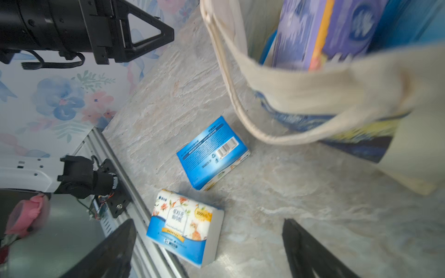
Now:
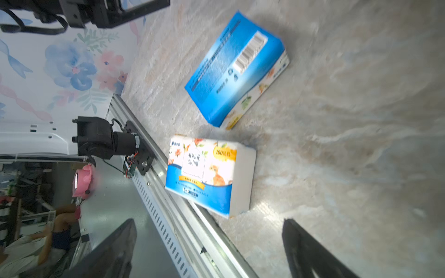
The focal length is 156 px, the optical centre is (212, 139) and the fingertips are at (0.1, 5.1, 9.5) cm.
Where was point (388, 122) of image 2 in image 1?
[299, 206]
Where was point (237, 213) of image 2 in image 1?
[206, 263]
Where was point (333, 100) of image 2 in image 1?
[273, 186]
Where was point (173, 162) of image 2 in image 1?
[158, 215]
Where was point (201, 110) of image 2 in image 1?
[188, 176]
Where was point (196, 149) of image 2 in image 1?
[181, 207]
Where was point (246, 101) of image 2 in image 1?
[221, 174]
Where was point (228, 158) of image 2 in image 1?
[206, 219]
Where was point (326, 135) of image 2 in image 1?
[269, 208]
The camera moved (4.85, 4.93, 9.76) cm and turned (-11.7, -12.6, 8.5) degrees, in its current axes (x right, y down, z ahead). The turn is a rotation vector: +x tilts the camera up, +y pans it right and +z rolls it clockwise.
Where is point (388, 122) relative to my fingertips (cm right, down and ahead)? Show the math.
Same point in image 1: (299, 206)
Lens distortion: small, but non-square pixels can throw off triangulation
Estimated depth ≈ 17.1 cm
Right of the camera ≈ 19.3 cm
Down from the camera ≈ -1.7 cm
Offset = (right, down, depth) − fingertips = (19.3, -1.7, 17.1) − (0.1, 5.1, 9.5) = (19.2, -6.8, 7.6) cm
Would closing now pinch that exact spot? no
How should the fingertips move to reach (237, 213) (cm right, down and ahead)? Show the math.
Same point in image 1: (206, 263)
Lens distortion: small, but non-square pixels can throw off triangulation
Estimated depth ≈ 22.2 cm
Right of the camera ≈ 3.6 cm
Down from the camera ≈ 9.9 cm
Offset = (right, down, depth) − fingertips = (3.6, 9.9, 22.2) − (0.1, 5.1, 9.5) = (3.5, 4.8, 12.7) cm
Would closing now pinch that exact spot? no
